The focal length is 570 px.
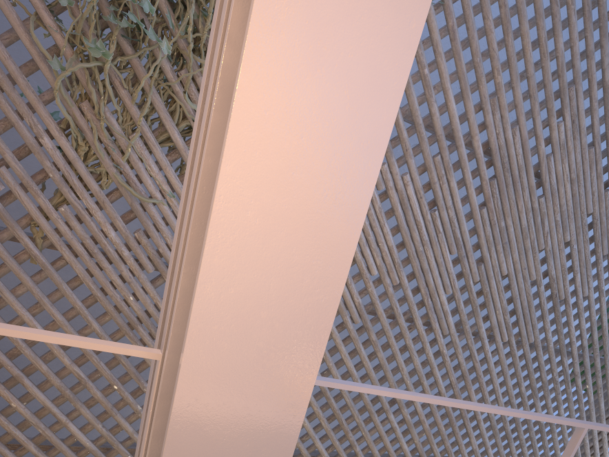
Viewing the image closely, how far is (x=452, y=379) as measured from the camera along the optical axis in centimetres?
288

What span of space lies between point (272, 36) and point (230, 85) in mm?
87

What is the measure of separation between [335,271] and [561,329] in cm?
295

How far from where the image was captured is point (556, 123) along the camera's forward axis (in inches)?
111

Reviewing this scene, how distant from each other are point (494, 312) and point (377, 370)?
0.68 meters

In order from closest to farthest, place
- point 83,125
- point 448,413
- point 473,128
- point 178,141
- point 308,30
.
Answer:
point 308,30, point 83,125, point 178,141, point 473,128, point 448,413

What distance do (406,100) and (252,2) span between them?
3461 millimetres

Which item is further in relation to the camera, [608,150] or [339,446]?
[608,150]

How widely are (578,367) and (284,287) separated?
128 inches

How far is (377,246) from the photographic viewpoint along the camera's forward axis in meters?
2.53

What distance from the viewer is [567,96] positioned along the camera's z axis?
2.81m

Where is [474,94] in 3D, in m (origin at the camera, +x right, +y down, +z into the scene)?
(1.05, -0.76, 4.06)

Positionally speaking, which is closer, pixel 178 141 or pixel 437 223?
pixel 178 141

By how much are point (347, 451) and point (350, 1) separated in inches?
99.2

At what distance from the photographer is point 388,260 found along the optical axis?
256 centimetres

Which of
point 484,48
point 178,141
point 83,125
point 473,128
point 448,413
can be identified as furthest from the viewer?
point 484,48

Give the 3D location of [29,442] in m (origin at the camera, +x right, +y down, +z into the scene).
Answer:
(-1.04, 0.76, 2.01)

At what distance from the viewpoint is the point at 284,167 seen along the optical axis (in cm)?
57

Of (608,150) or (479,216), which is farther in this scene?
(608,150)

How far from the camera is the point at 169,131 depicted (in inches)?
82.7

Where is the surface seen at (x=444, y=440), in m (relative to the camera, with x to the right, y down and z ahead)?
(0.78, 1.10, 2.96)

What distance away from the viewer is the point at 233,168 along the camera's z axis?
1.82ft

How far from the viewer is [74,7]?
1.94m
